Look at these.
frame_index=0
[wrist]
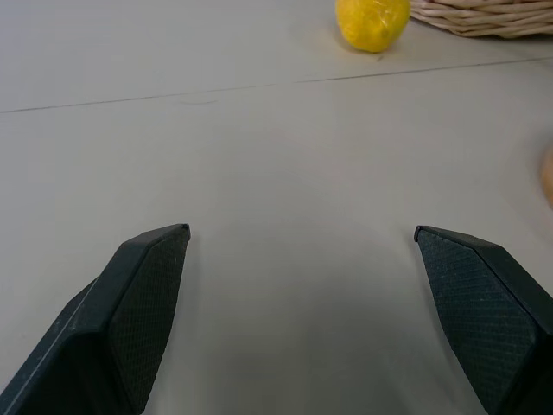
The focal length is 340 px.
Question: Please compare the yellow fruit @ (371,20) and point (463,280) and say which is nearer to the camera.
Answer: Point (463,280), I think.

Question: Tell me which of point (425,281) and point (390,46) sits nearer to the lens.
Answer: Point (425,281) is nearer.

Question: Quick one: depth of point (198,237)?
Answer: 0.114 m from the camera.

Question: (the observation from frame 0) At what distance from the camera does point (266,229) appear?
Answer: Approximately 0.118 m.

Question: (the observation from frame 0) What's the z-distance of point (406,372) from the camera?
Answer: 0.088 m from the camera.

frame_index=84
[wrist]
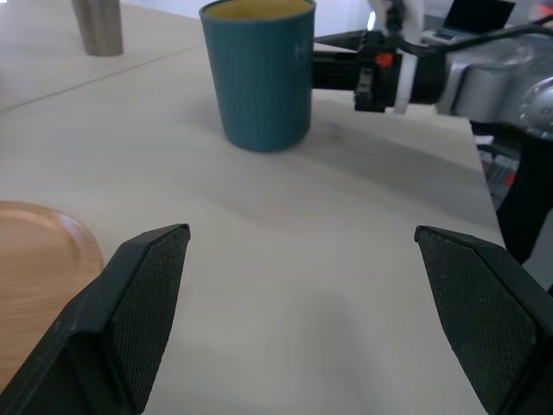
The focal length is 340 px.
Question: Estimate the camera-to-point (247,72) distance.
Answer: About 0.238 m from the camera.

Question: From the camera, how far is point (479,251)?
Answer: Around 0.075 m.

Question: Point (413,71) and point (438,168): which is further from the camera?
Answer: Point (438,168), I'd say.

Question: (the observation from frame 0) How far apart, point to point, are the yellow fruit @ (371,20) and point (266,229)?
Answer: It comes to 0.177 m.

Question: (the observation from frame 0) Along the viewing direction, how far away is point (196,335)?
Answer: I'd estimate 0.091 m.

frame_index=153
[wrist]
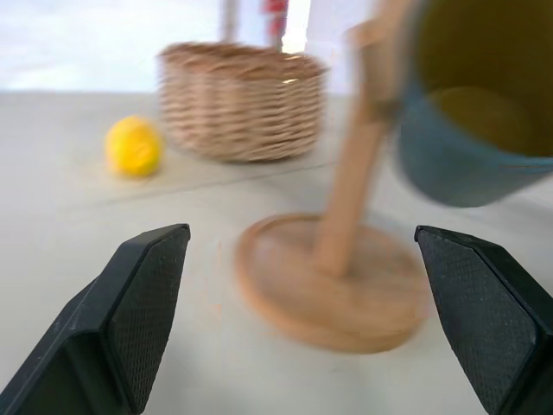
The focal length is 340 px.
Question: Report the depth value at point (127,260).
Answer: Around 0.071 m.

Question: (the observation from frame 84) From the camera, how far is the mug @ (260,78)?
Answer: Maybe 0.240 m.

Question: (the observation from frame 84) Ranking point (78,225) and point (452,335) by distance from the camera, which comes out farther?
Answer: point (78,225)

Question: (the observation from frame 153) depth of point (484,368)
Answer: I'd say 0.070 m.

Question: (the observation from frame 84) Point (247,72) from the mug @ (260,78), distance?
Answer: ~0.010 m

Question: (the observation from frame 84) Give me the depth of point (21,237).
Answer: 0.175 m, roughly.

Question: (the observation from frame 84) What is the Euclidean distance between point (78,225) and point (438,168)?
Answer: Somewhere around 0.273 m.

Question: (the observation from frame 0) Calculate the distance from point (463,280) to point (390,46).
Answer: The distance is about 0.222 m.

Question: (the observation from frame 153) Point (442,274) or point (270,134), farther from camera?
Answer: Point (270,134) is farther.

